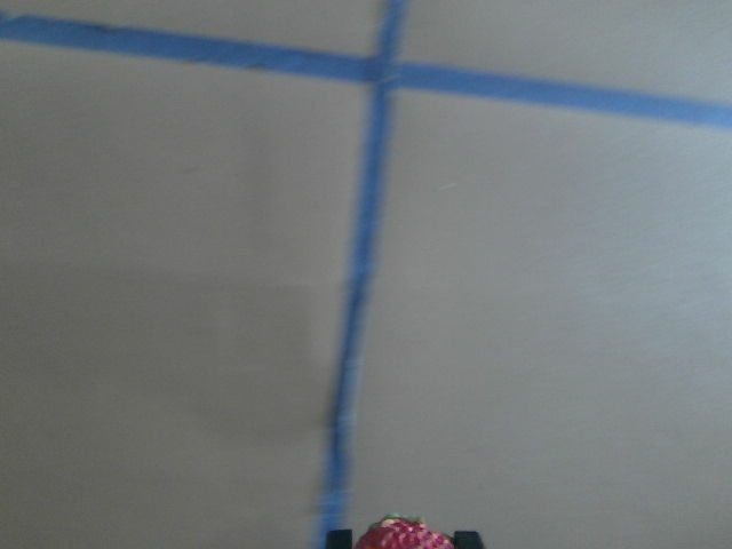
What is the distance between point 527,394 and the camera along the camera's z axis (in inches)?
8.77

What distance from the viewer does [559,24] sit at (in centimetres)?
22.2

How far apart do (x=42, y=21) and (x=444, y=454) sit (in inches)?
8.92

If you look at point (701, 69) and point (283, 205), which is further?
point (701, 69)

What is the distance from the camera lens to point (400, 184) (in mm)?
213

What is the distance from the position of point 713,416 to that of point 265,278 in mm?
207

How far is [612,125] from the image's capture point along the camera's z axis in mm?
227

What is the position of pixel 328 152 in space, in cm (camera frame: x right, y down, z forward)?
(-1.5, -4.9, 20.9)

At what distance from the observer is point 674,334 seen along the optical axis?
9.23 inches

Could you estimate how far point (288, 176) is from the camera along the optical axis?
8.16 inches

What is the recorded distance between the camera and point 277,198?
207 mm

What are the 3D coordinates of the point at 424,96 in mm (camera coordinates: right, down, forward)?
(24, -73, 215)

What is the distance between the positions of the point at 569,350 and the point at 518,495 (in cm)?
6.5

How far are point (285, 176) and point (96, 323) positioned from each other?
0.09m

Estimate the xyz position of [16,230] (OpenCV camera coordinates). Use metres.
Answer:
(-0.129, -0.017, 0.195)

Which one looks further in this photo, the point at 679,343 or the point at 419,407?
the point at 679,343

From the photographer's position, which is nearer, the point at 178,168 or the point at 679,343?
the point at 178,168

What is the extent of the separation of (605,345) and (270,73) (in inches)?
7.04

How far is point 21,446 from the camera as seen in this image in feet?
0.65

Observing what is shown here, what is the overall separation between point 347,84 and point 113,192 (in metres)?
0.10

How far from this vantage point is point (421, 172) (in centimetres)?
21.3
